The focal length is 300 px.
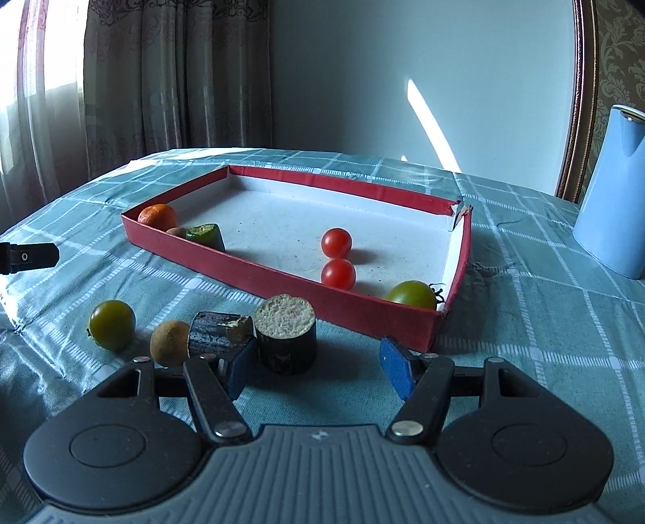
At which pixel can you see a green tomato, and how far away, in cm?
(410, 294), 17.5 cm

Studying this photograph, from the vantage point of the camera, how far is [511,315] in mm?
200

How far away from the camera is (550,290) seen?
8.84 inches

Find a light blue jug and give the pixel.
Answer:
(614, 193)

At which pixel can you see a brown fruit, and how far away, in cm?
(169, 342), 15.1 cm

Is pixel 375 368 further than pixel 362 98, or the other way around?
pixel 362 98

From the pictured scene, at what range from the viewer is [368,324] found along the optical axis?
0.587 feet

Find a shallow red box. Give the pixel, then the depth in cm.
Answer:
(281, 284), 19.3 cm

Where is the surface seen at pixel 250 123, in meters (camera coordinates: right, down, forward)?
(-0.312, -0.659, 1.229)

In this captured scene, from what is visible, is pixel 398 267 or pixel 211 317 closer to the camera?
pixel 211 317

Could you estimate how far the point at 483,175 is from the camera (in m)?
0.898

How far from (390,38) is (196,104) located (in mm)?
743

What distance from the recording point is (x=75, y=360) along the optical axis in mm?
150

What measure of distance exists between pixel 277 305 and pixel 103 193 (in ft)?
1.545

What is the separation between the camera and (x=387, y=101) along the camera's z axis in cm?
97.1

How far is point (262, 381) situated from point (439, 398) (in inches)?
4.48

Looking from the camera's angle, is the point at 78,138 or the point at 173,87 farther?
the point at 173,87

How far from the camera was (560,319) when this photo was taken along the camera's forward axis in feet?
0.634

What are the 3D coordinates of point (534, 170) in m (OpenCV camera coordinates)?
(0.708, -0.326, 0.771)

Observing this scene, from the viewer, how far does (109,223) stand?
0.325 meters

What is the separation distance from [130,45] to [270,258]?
38.37 inches
